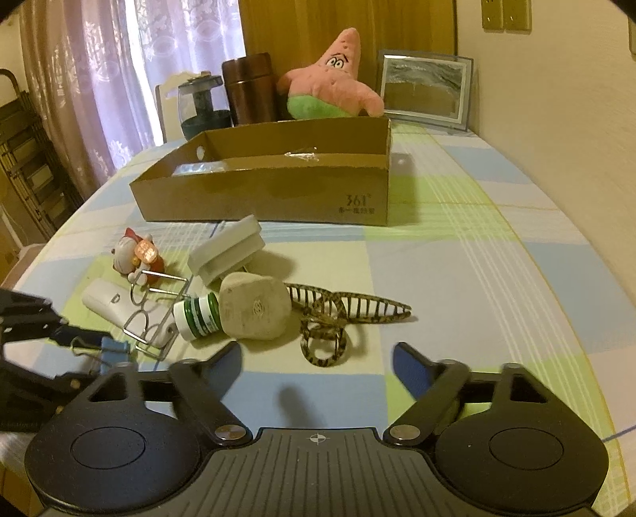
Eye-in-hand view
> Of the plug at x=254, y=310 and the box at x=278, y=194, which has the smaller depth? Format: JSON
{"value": "plug"}
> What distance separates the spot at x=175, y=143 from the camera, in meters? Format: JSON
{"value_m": 0.669}
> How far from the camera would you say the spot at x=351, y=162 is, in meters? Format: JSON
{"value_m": 0.430}
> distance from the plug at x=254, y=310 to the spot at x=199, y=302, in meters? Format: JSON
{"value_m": 0.046}
